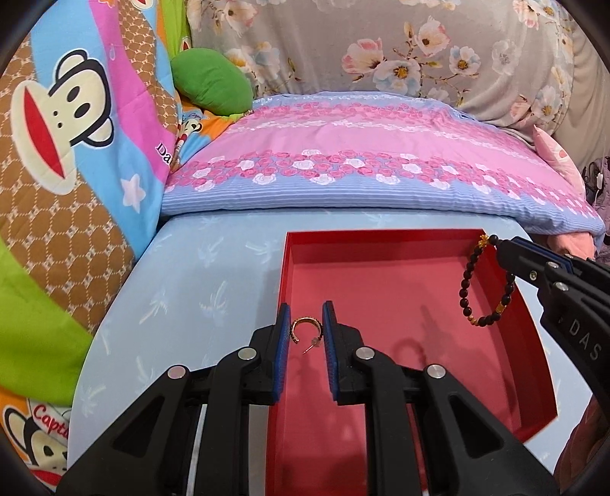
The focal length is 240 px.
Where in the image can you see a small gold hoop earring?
(303, 330)

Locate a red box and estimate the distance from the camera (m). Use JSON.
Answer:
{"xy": [400, 267], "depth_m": 0.255}

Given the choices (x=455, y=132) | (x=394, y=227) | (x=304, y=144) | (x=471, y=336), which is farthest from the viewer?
(x=455, y=132)

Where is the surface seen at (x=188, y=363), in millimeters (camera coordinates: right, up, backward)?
(-114, -113, -190)

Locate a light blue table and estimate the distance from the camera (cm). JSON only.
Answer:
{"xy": [213, 274], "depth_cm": 27.2}

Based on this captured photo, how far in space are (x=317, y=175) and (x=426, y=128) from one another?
474 mm

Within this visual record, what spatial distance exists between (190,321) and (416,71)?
1140mm

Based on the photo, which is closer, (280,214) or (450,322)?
(450,322)

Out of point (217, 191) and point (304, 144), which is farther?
point (304, 144)

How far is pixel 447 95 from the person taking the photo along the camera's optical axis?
2.499ft

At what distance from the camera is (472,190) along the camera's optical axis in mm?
320

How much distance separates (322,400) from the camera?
16.3 centimetres

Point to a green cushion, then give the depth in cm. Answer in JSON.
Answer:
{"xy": [209, 82], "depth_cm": 54.9}

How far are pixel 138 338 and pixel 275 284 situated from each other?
0.582ft

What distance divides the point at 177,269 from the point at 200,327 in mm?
102

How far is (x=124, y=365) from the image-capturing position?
17.7 centimetres

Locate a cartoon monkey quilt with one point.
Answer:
(69, 153)

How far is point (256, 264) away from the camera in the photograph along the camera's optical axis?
0.917 feet

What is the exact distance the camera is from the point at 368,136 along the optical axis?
1.616 ft

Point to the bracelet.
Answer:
(467,282)

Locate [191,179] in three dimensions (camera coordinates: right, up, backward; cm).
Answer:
(-21.0, 12.6, -38.5)

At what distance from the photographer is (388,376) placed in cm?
6.1

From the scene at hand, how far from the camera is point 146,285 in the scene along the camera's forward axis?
259 mm
